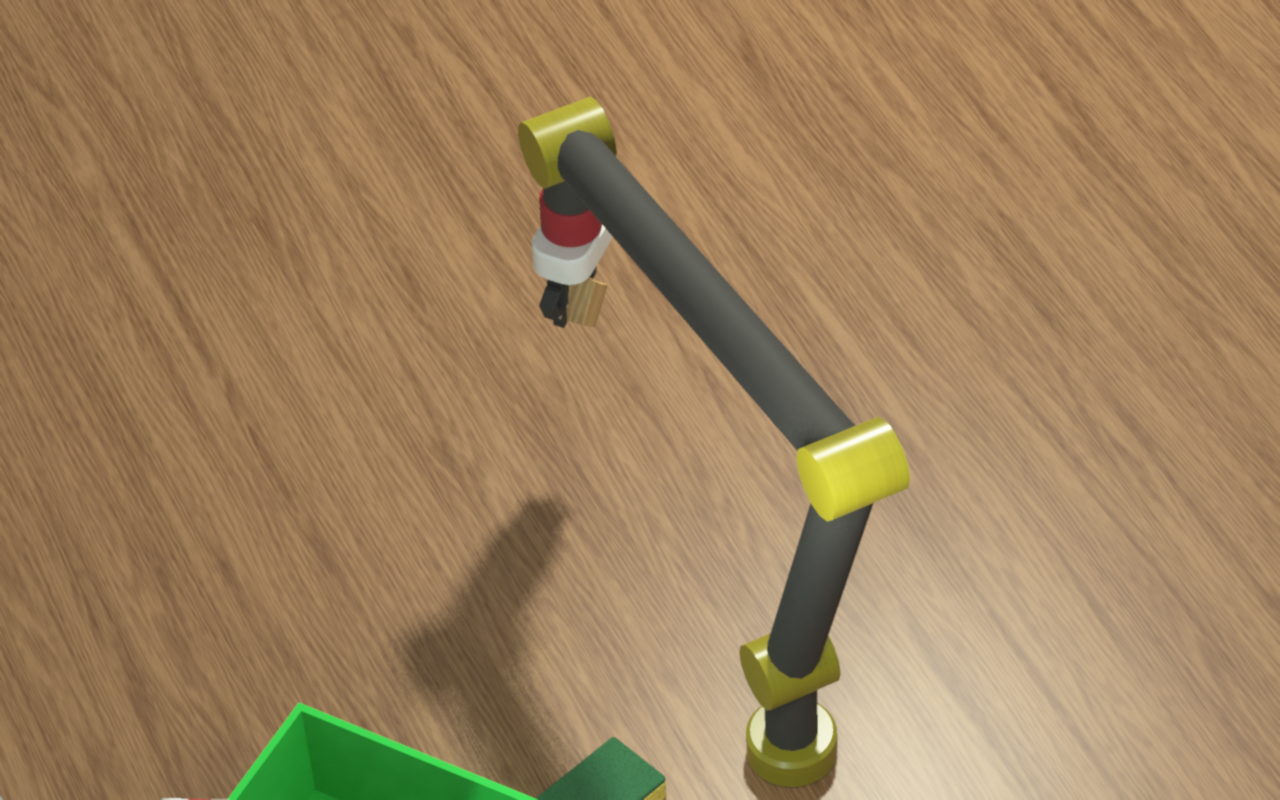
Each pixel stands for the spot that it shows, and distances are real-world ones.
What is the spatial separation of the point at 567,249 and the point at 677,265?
28.3cm

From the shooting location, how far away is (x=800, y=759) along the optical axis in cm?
342.4

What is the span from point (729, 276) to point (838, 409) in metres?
0.848

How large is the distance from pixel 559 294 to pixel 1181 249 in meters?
0.742

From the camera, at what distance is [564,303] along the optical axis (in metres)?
3.529

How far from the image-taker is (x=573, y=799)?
134.27 inches

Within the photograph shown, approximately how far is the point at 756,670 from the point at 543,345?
0.600m

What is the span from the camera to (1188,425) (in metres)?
3.725

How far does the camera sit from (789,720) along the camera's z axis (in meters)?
3.398

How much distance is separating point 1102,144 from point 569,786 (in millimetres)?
1014

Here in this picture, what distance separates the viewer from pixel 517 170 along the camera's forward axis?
401.4 cm

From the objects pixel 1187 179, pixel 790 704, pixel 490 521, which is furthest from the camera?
pixel 1187 179

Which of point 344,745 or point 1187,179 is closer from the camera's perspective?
point 344,745

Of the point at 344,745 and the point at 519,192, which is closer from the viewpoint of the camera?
the point at 344,745

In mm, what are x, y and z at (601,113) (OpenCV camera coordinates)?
(-35, -257, 3400)

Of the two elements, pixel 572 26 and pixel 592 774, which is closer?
pixel 592 774

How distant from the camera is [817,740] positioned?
135.33 inches

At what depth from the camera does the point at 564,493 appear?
12.142 ft

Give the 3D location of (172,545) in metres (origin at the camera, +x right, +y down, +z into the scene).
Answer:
(-0.454, 0.141, 3.678)

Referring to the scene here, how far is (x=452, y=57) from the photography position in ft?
13.584

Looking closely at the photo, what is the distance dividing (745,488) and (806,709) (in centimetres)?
36.0

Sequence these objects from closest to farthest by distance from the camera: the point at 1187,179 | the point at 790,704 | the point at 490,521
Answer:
the point at 790,704
the point at 490,521
the point at 1187,179

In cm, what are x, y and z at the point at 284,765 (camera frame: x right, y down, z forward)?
(-31.8, 32.7, 338.5)
